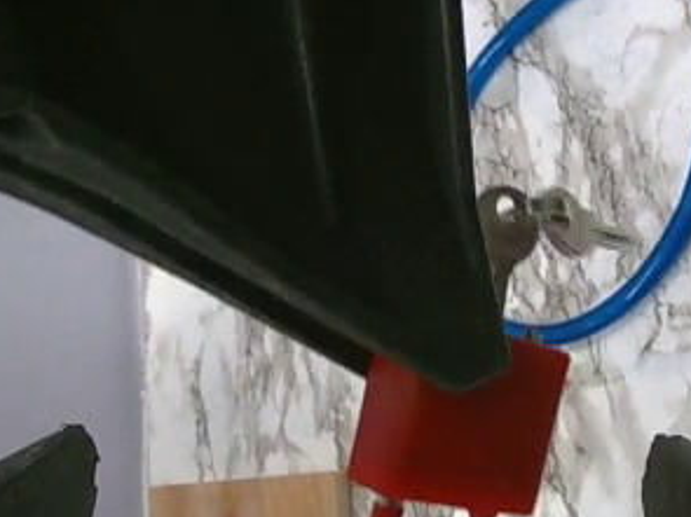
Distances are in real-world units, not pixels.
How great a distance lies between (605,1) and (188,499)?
45.6 cm

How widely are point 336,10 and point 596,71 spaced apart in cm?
38.5

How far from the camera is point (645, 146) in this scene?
45.6cm

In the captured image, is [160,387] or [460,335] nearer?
[460,335]

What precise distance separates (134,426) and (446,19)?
2.296 feet

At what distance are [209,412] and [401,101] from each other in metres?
0.598

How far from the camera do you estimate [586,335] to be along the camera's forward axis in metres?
0.459

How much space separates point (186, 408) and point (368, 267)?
61.8 cm

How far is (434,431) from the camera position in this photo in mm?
149

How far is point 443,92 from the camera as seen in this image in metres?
0.133

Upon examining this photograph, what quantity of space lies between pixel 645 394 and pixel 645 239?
7.7cm

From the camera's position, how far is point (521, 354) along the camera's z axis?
155 millimetres

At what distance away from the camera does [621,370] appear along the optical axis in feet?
1.469

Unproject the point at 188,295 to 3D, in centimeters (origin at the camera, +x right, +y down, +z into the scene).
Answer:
(-12.4, 3.1, 74.2)

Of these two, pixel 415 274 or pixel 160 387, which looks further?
pixel 160 387

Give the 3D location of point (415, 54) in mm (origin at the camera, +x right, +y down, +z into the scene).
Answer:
(10, -28, 131)

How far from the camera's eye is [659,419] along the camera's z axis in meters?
0.428

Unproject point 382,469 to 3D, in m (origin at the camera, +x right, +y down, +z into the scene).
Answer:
(0.006, 0.035, 0.151)

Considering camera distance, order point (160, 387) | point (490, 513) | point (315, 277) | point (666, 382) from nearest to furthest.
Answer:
1. point (315, 277)
2. point (490, 513)
3. point (666, 382)
4. point (160, 387)

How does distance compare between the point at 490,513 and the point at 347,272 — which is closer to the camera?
the point at 347,272

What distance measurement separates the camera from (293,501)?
600 millimetres

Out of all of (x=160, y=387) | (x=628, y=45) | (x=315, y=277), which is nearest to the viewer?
(x=315, y=277)

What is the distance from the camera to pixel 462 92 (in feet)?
0.440
